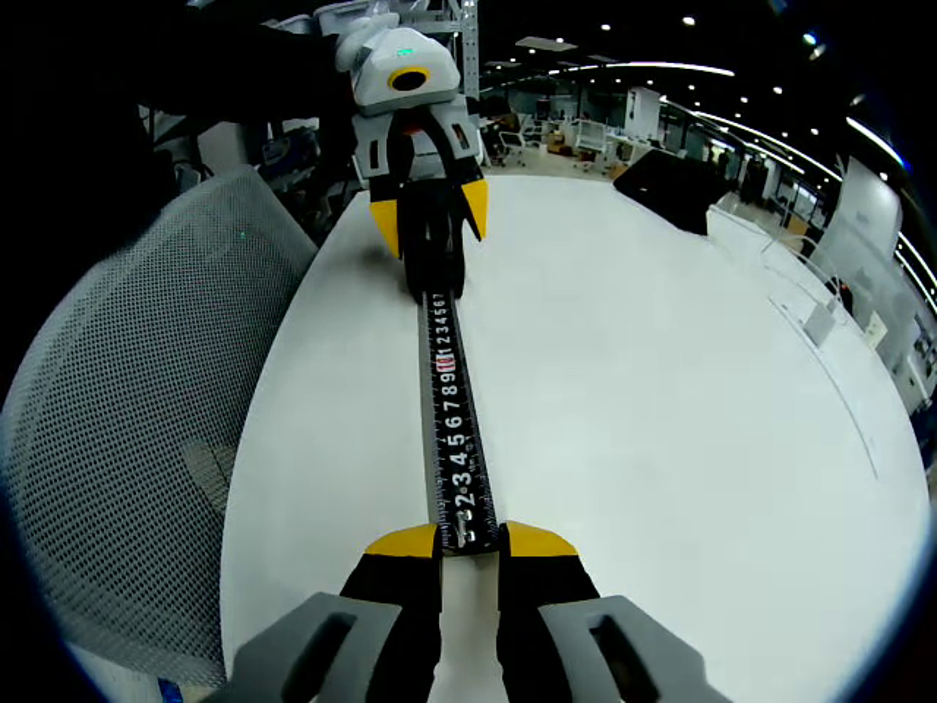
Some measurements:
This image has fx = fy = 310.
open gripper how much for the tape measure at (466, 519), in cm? I'd put it at 2.4 cm.
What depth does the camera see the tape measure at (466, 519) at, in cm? I'd estimate 11.8 cm.
